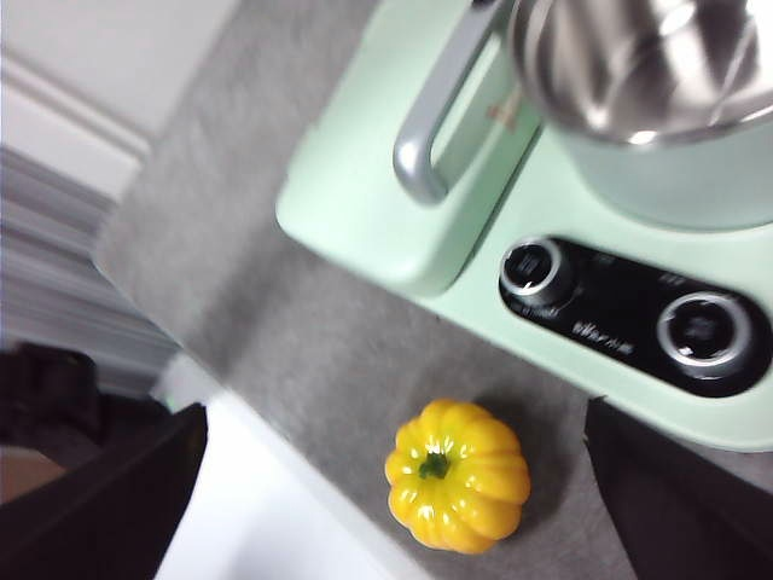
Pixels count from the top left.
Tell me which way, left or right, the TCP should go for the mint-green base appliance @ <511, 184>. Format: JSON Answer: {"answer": "right"}
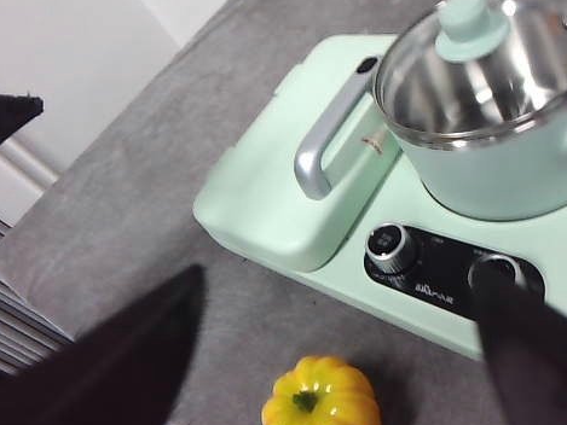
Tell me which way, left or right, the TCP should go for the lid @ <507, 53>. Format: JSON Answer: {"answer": "right"}
